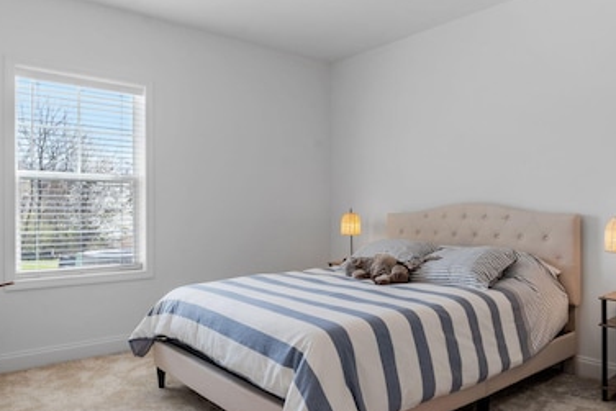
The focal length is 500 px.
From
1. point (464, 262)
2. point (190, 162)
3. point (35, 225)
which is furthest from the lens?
point (190, 162)

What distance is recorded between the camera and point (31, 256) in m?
3.68

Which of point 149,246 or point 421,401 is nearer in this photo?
point 421,401

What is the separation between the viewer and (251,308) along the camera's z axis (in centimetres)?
254

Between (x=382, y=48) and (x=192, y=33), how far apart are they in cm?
175

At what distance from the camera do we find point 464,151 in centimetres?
405

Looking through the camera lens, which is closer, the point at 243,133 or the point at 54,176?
the point at 54,176

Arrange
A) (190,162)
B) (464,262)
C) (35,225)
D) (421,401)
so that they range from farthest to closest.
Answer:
(190,162) > (35,225) > (464,262) > (421,401)

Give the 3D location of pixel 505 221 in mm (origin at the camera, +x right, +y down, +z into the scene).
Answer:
(1470, 121, 3675)

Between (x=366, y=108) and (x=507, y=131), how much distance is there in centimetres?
155

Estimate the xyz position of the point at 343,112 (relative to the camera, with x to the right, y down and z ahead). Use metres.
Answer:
(0.37, -0.97, 5.19)

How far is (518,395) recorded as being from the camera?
2956 millimetres

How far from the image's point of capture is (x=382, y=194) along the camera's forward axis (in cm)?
477

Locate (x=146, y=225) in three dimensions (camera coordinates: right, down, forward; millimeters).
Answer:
(-1302, 159, 4138)

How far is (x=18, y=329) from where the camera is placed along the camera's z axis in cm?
357

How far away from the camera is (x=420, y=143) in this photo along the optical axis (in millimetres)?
4410

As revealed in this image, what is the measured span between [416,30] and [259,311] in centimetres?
304

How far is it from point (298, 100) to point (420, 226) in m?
1.83

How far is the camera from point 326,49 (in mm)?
4936

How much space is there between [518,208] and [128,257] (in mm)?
3083

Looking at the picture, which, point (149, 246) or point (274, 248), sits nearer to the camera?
point (149, 246)

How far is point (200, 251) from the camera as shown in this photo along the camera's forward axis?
14.6 feet

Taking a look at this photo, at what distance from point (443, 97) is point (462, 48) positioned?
42 cm
